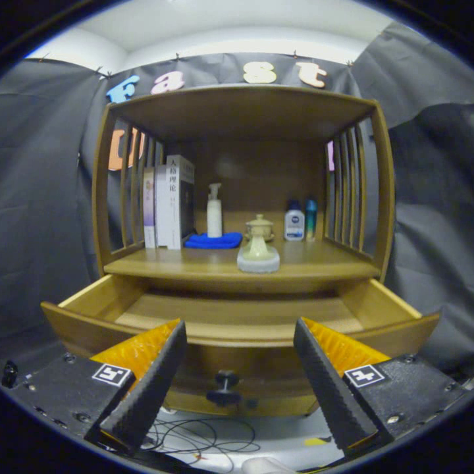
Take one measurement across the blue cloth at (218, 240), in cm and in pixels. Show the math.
Physical size ≈ 14.9 cm
Edges: (185, 242), (241, 239)
Apparent size = √((241 − 185)² + (242 − 239)²) = 56 px
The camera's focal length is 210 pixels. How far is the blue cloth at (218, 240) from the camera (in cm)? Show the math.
Depth = focal length × physical size ÷ apparent size = 210 × 14.9 ÷ 56 = 55.9 cm
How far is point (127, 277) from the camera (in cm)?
39.7
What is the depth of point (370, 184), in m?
0.85
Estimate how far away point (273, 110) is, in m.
0.38
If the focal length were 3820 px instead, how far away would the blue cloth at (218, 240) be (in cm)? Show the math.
Depth = focal length × physical size ÷ apparent size = 3820 × 14.9 ÷ 56 = 1016.4 cm
